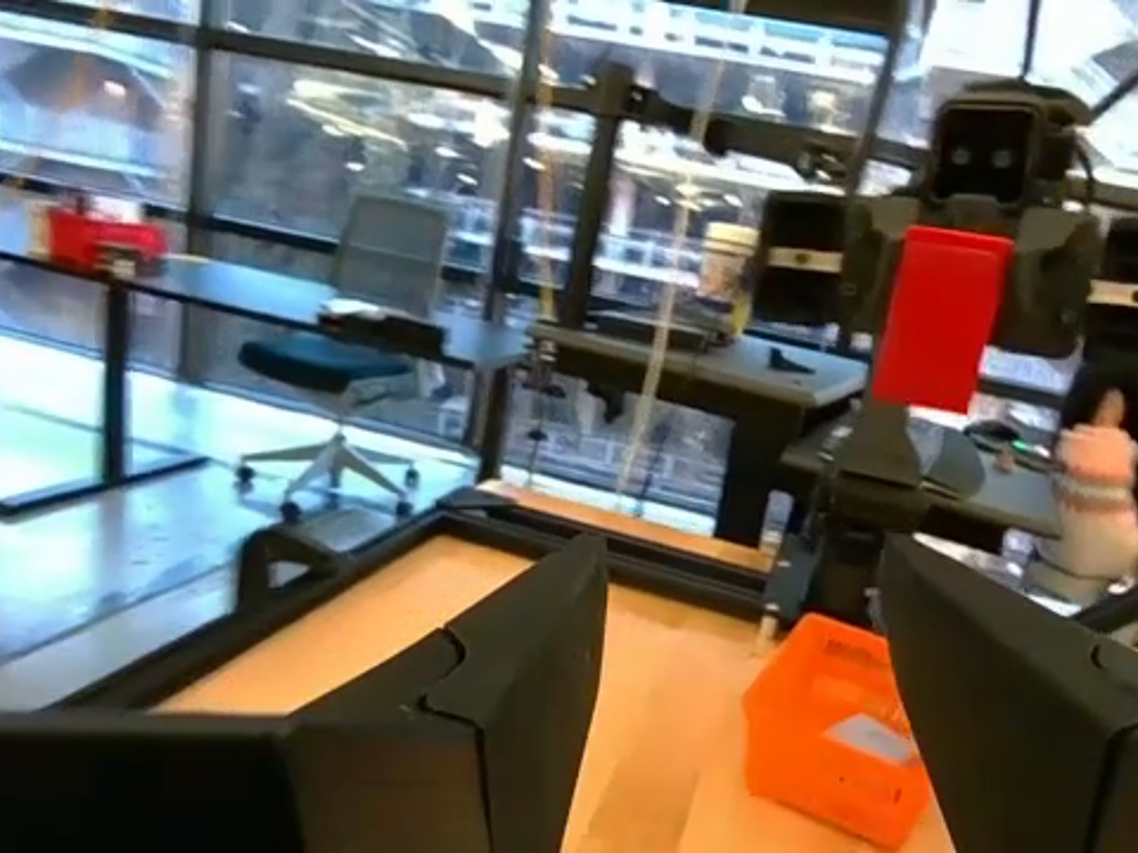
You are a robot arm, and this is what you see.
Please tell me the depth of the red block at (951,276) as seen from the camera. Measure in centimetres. 26.7
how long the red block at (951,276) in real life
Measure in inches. 2.5
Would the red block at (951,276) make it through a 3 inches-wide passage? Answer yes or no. yes
